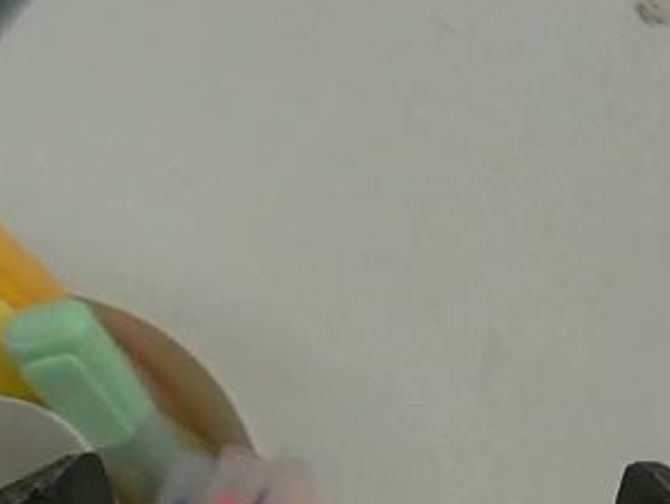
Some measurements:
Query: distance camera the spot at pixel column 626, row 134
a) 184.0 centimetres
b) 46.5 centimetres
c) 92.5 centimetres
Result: b)
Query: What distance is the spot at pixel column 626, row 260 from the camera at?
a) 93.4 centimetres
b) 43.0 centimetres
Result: b)
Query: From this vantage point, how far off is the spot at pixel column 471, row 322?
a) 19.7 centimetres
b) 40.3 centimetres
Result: b)
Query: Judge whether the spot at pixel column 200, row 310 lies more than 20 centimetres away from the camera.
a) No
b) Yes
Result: b)
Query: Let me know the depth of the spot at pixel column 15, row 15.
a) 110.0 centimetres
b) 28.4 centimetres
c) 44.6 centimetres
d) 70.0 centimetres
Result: c)
